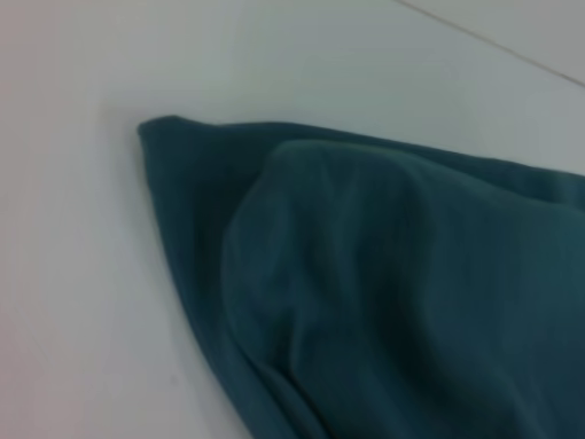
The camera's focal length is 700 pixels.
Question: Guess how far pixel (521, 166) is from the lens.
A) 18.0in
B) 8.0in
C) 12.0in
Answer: C

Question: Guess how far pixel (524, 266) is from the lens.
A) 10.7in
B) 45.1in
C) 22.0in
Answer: A

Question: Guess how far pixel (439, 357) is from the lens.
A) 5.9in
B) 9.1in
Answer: B

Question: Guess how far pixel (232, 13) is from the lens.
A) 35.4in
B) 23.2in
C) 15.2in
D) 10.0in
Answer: D

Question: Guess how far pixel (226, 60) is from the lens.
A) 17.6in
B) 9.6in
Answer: B

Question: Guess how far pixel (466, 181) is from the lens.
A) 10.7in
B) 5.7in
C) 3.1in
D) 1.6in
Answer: A

